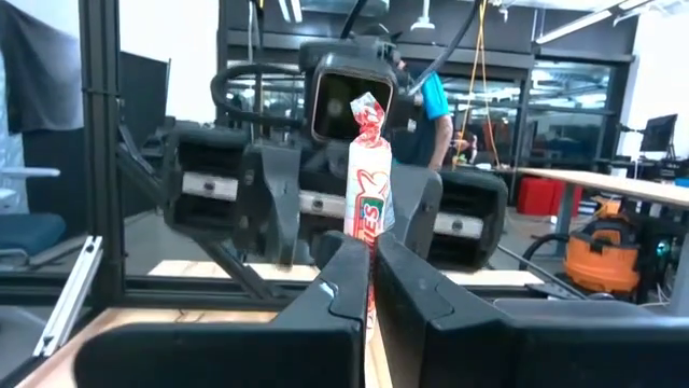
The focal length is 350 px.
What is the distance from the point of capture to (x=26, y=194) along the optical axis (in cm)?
225.6

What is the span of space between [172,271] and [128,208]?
15.8 cm

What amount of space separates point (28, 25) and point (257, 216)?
3.360m

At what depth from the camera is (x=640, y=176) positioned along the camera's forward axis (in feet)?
10.502

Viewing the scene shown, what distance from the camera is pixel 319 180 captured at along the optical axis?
0.196 meters

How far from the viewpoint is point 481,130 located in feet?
14.316

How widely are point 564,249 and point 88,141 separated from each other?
3.409 m

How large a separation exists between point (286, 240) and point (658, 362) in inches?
3.94

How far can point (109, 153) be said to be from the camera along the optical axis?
47.9cm

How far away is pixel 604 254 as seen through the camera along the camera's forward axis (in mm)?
2453

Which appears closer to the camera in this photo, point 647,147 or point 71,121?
point 71,121

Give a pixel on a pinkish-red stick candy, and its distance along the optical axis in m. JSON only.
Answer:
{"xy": [368, 188], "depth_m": 0.114}

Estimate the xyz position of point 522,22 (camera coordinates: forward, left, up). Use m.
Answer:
(4.198, -2.173, 2.056)

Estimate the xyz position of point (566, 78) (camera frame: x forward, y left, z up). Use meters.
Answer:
(4.319, -2.786, 1.418)

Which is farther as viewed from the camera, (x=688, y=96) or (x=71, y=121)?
(x=688, y=96)

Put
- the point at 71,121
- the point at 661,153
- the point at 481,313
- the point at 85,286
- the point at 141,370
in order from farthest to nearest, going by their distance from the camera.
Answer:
the point at 661,153
the point at 71,121
the point at 85,286
the point at 481,313
the point at 141,370

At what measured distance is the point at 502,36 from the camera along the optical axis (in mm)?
4212

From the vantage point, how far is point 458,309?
62 millimetres
